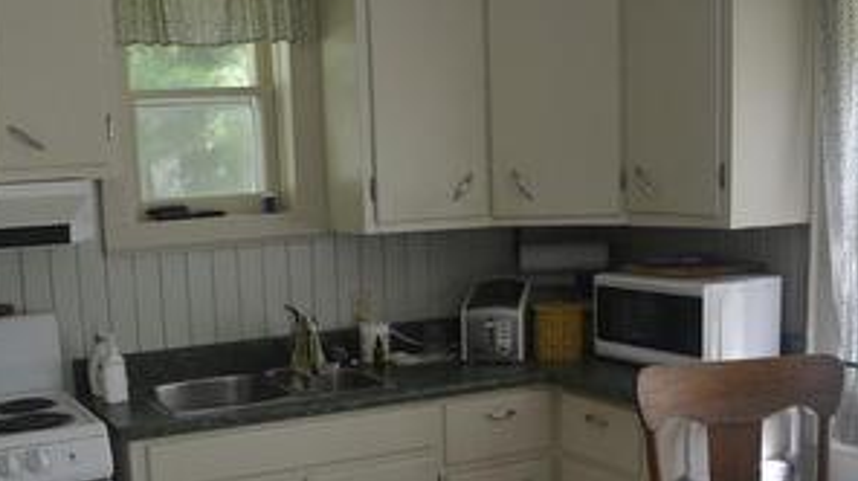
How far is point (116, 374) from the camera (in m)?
3.174
